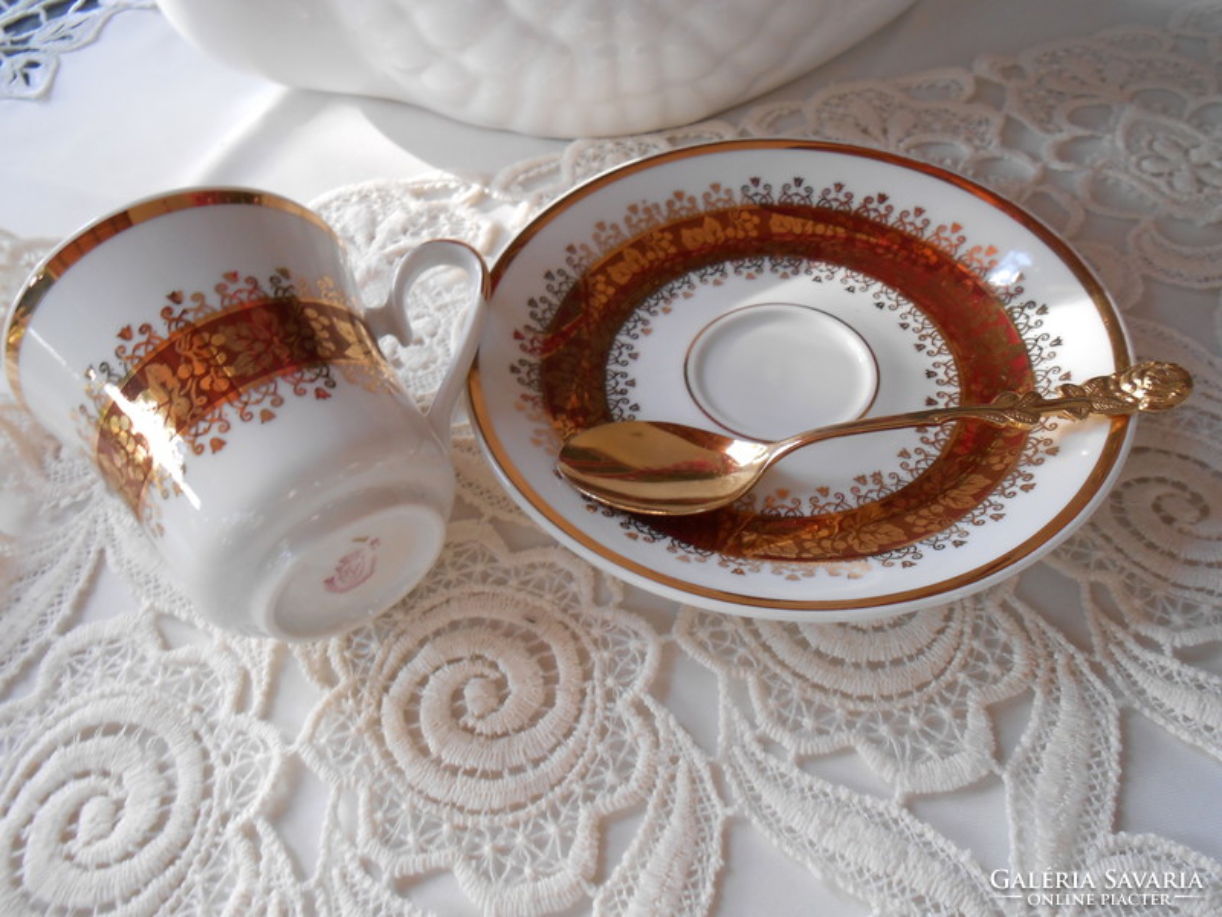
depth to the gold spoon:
198 mm
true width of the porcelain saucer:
124 mm
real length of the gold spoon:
109 mm
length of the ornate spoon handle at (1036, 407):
72 mm
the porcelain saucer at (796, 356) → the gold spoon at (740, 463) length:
30 mm
